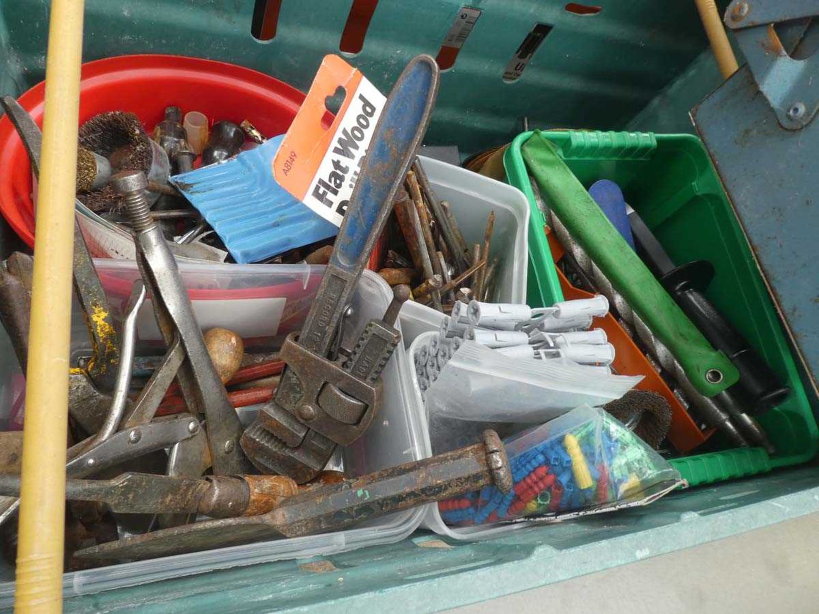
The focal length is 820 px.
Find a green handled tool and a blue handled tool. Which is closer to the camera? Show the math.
Green handled tool: at (626, 269), depth ≈ 70.7 cm
Blue handled tool: at (310, 372), depth ≈ 55.1 cm
Compare the depths: 55.1 < 70.7
Answer: blue handled tool
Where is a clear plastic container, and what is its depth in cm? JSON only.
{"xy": [428, 451], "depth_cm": 55.4}
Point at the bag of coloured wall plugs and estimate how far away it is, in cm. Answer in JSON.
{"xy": [568, 474], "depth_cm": 56.6}
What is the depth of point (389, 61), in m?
0.80
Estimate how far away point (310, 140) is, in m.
0.65
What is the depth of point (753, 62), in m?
0.65
